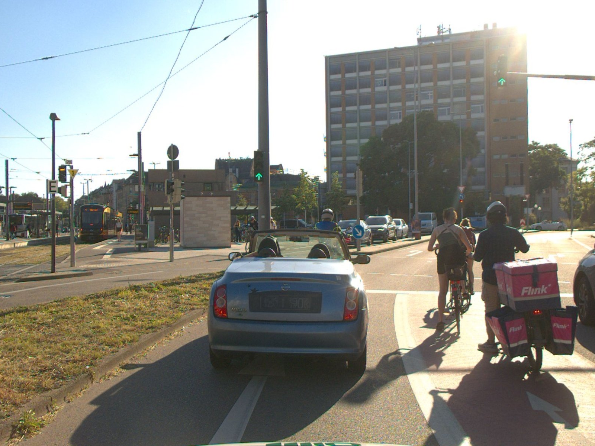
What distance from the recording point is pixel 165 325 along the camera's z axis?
805 centimetres

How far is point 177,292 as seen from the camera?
36.9 feet

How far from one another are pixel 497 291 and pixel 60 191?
14371mm

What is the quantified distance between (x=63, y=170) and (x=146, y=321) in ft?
48.2

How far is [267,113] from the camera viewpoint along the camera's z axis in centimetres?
1645

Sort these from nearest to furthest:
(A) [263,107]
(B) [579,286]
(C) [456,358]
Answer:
(C) [456,358] < (B) [579,286] < (A) [263,107]

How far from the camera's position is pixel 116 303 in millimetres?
9741

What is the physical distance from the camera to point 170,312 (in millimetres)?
9109

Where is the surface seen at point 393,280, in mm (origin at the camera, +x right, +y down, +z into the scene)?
(2449, 1398, 15474)

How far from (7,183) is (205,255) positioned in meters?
35.6

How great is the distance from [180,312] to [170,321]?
866 millimetres

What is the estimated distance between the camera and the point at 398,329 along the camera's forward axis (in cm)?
866

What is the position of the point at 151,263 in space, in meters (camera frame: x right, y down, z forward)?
(-5.66, 1.49, 23.10)

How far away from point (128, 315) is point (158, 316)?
17.8 inches

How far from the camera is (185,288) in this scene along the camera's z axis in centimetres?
1174

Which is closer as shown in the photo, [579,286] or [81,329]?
[81,329]

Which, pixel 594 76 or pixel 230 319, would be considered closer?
pixel 230 319

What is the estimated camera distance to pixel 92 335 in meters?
7.21

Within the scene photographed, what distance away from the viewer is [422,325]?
890cm

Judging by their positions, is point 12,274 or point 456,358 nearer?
point 456,358

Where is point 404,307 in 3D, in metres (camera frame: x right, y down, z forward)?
(1.91, 1.44, 10.81)

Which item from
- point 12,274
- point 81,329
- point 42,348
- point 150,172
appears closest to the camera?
point 42,348

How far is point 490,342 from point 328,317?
8.77ft
